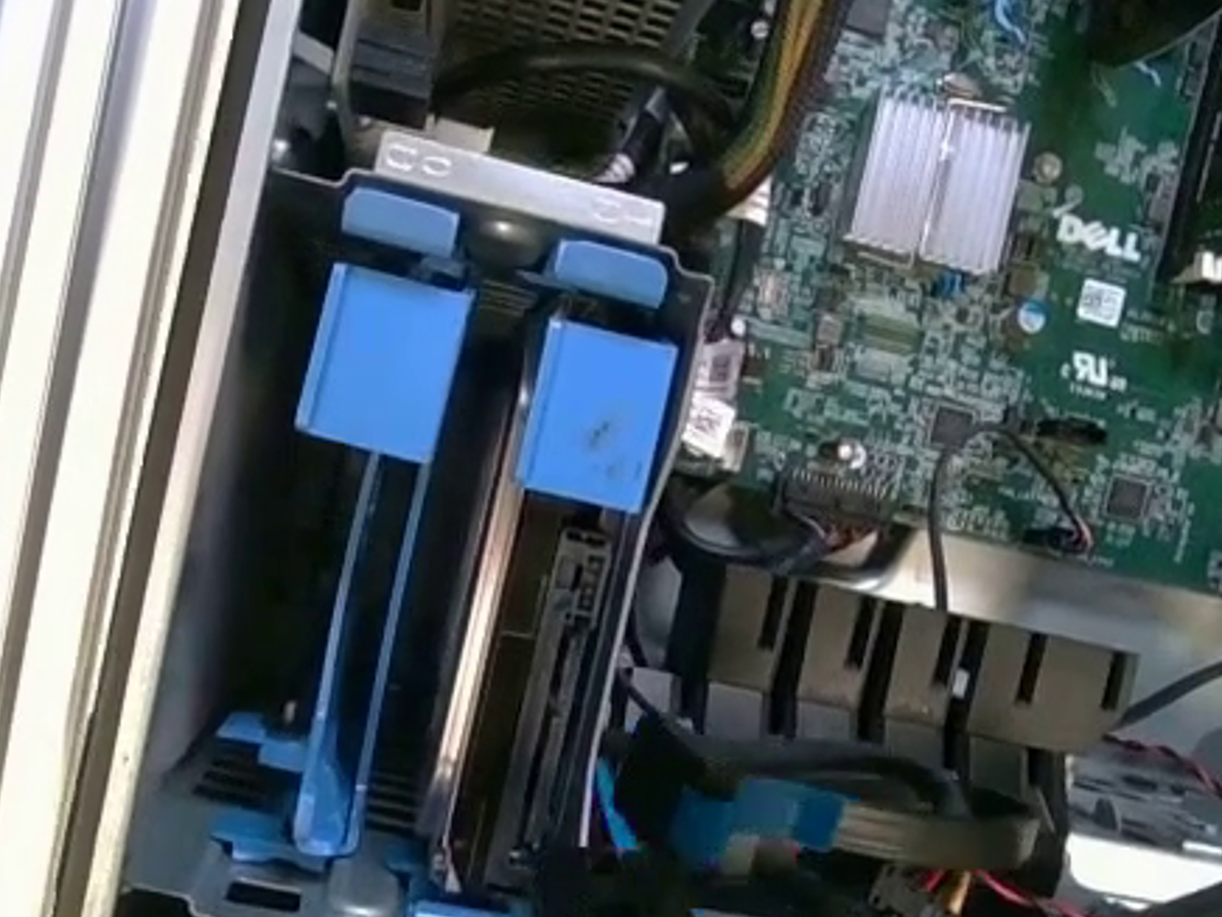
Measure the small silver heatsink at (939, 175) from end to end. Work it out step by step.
Real size ≈ 4.5 cm
Edges: (921, 260), (955, 104)
Size in the image = √((955 - 921)² + (260 - 104)²) = 160 px
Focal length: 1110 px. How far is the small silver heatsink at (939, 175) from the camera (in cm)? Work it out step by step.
Depth = focal length · real size / size in the image = 1110 · 4.5 / 160 = 31.2 cm
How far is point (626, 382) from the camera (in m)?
0.17
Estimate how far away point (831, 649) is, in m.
0.24
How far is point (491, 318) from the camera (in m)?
0.19
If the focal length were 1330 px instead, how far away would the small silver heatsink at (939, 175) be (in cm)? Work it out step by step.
Depth = focal length · real size / size in the image = 1330 · 4.5 / 160 = 37.4 cm
